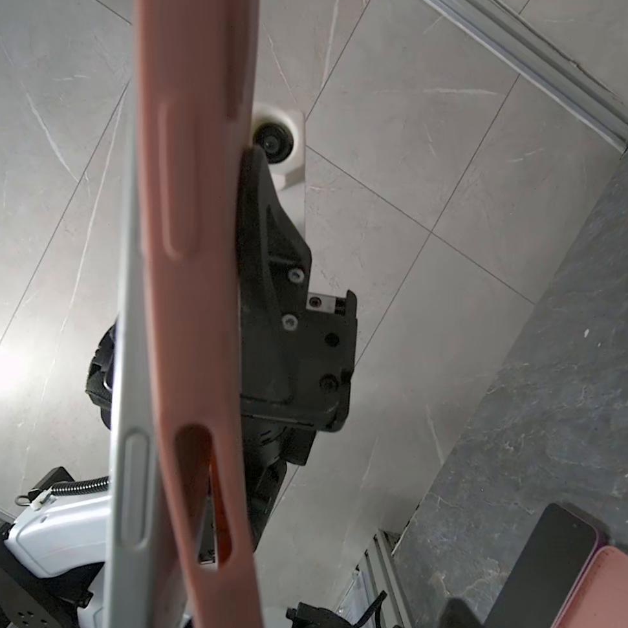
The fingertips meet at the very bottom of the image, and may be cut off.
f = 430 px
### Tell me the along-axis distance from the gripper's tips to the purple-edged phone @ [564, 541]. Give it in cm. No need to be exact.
20 centimeters or so.

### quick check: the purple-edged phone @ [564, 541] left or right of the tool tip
Going by the photo, right.

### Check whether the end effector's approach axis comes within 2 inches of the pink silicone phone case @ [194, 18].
No

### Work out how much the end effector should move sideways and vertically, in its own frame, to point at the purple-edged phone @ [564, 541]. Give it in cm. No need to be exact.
Move the gripper 20 centimeters to the right and 20 centimeters down.

